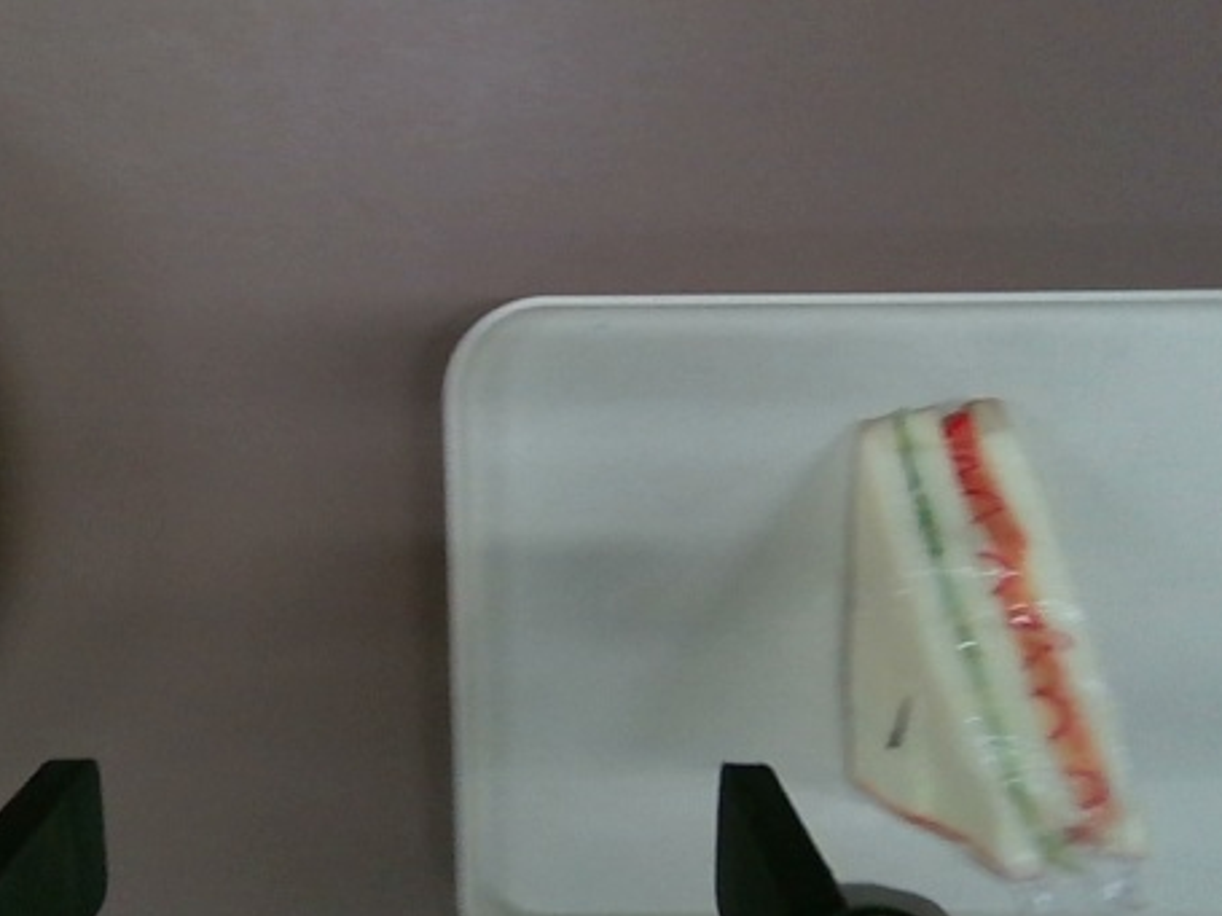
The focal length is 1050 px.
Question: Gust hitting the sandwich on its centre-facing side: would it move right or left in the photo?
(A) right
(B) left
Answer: (A) right

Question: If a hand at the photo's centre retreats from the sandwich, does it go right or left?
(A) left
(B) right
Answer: (A) left

